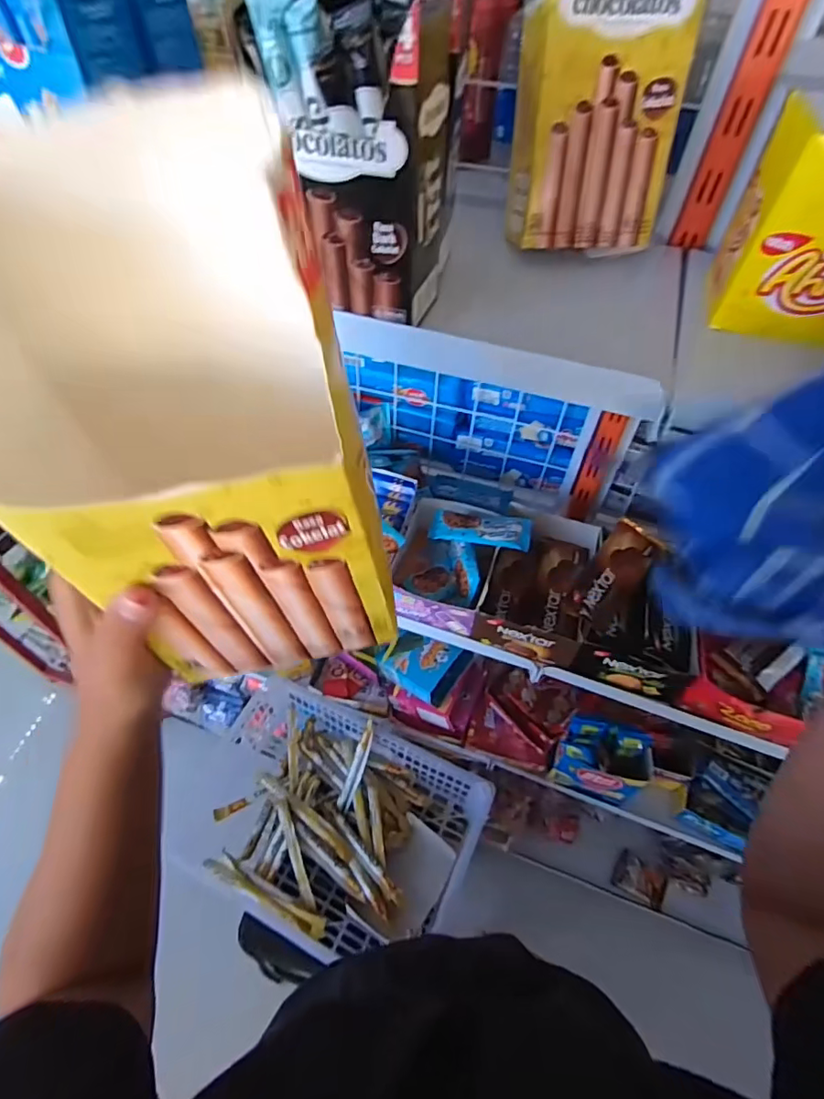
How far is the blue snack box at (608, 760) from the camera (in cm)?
86.9
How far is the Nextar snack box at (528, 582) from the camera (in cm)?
67.6
